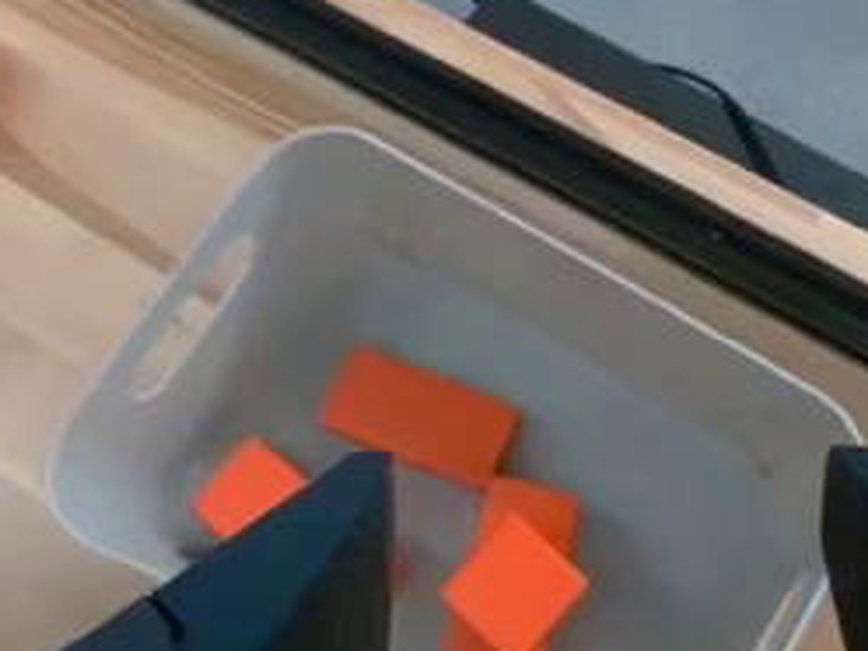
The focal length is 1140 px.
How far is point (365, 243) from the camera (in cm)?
39.2
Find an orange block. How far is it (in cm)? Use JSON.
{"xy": [411, 414], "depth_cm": 37.1}
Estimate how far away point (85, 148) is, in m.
0.429
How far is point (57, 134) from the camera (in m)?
0.432
